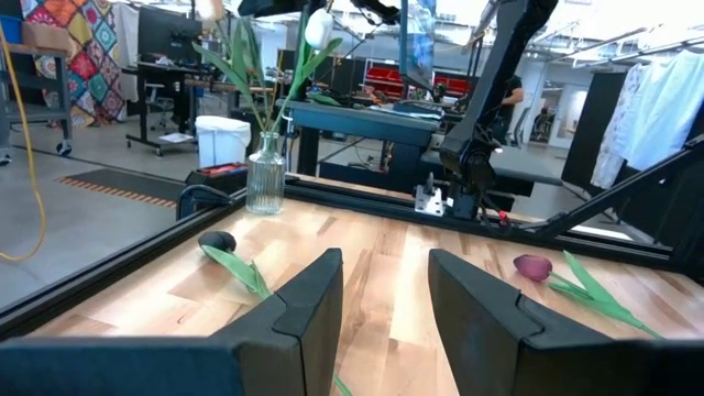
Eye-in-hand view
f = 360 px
[request] Was the camera aimed too far left to have the leaf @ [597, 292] centred?
[reply] yes
[request] If the leaf were pushed a little toward the right edge of the frame, would it get farther from the centre?
[reply] yes
